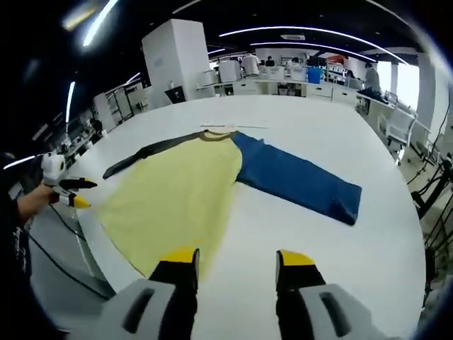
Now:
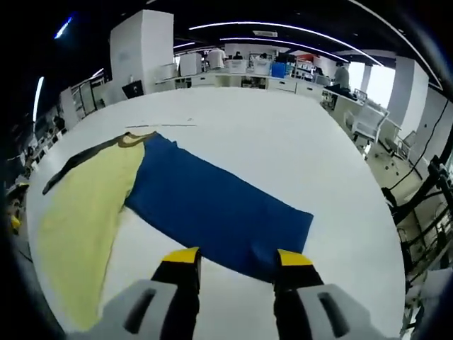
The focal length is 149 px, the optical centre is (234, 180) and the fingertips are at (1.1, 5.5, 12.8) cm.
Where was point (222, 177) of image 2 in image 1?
[303, 163]
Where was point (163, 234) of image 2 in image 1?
[287, 200]
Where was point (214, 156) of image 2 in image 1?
[293, 151]
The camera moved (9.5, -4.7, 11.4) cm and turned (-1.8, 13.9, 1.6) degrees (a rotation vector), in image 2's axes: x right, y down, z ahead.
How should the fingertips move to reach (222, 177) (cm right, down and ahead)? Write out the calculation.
Match in image 1: (303, 163)
Lens distortion: too large to triangulate
Depth by eye ≈ 21.9 cm
Right of the camera = (x - centre x) · depth / focal length = (222 - 234) · 21.9 / 149 = -1.8 cm
Down from the camera = (y - centre y) · depth / focal length = (177 - 180) · 21.9 / 149 = -0.4 cm
From the fingertips = (right, down, depth) - fingertips = (-1.8, -0.4, 21.9) - (1.1, 5.5, 12.8) = (-2.9, -5.9, 9.1) cm
Would closing now pinch that exact spot? no
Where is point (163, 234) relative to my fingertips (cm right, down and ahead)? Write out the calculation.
Match in image 1: (287, 200)
Lens distortion: too large to triangulate
Depth by eye ≈ 15.3 cm
Right of the camera ≈ -8.3 cm
Down from the camera ≈ 6.2 cm
From the fingertips = (right, down, depth) - fingertips = (-8.3, 6.2, 15.3) - (1.1, 5.5, 12.8) = (-9.4, 0.7, 2.5) cm
Would closing now pinch that exact spot? no
